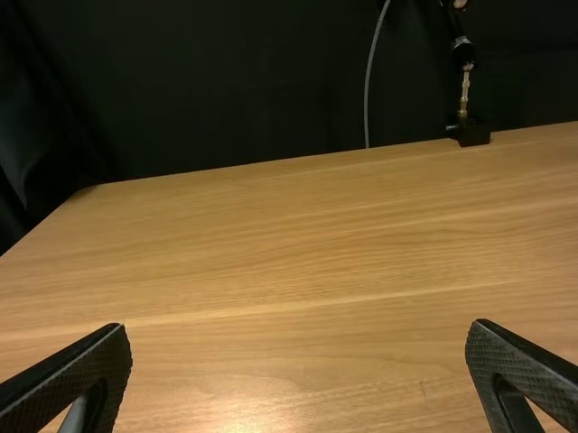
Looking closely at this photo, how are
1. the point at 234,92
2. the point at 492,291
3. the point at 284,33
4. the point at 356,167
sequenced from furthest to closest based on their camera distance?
the point at 234,92 → the point at 284,33 → the point at 356,167 → the point at 492,291

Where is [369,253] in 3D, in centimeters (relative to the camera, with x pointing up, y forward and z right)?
(-3.9, 36.1, 7.9)

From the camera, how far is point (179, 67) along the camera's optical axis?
24.16 inches

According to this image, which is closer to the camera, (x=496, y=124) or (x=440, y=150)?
(x=440, y=150)

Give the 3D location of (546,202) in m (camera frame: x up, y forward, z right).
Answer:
(0.014, 0.394, 0.287)

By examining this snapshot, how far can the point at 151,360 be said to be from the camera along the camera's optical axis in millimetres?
281

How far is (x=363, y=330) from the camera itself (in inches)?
10.93

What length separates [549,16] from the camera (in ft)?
1.880

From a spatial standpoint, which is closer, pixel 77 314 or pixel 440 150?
pixel 77 314

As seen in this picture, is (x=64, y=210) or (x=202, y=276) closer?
(x=202, y=276)

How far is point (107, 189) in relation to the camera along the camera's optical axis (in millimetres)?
609

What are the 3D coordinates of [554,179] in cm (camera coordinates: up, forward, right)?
(4.3, 43.3, 32.6)

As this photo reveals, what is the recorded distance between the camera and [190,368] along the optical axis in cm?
26.9

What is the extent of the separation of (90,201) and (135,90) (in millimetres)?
215

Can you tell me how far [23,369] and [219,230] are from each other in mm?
229

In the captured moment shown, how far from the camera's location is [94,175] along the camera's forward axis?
0.681 m

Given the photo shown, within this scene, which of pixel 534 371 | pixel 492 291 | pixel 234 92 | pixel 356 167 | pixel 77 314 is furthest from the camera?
pixel 234 92

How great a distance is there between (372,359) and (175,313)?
0.179m

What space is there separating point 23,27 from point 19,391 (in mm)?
709

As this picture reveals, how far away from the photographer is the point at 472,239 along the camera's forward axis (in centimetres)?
35.6

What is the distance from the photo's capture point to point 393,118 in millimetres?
663

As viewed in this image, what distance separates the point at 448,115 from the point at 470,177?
0.180 metres

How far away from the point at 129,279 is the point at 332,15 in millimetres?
512
